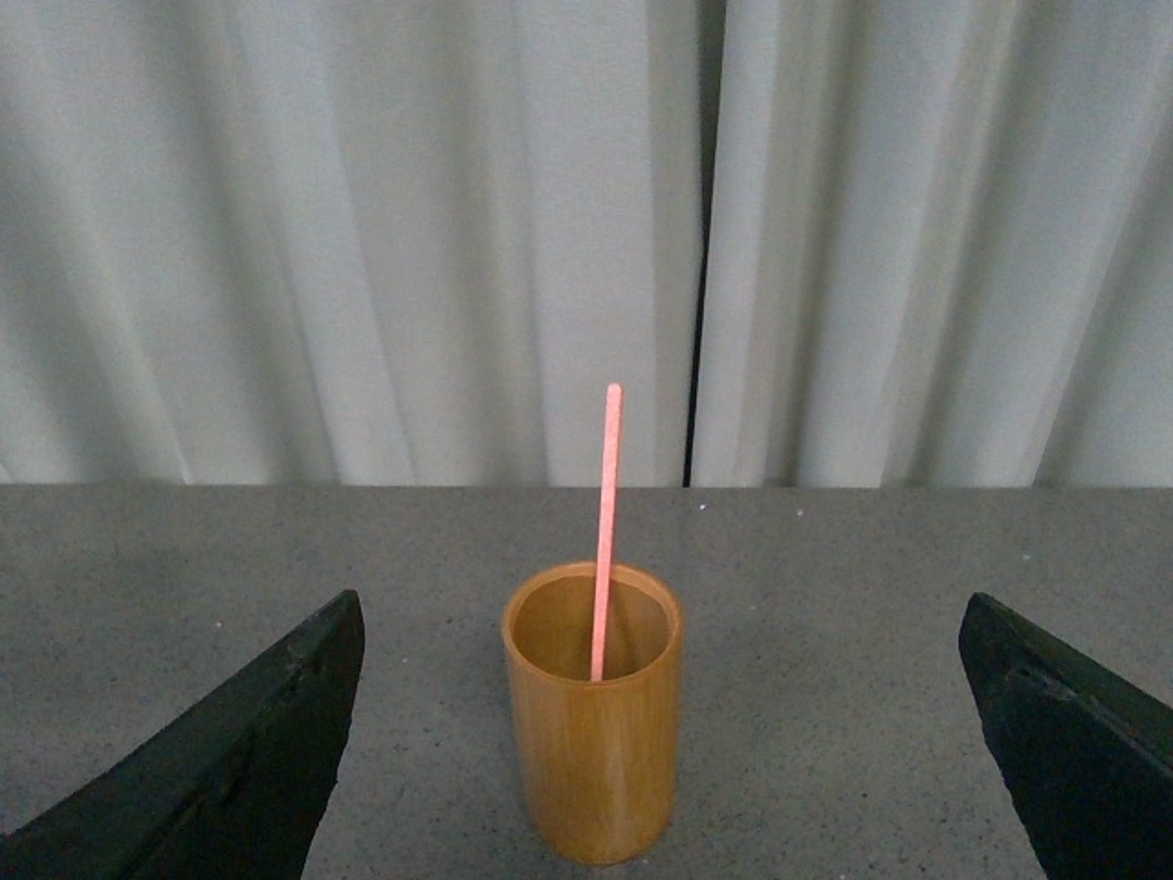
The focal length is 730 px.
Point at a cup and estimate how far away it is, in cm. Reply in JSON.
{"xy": [596, 741], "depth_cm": 30.6}
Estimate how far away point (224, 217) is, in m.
0.57
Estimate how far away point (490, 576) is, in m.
0.55
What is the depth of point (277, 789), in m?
0.08
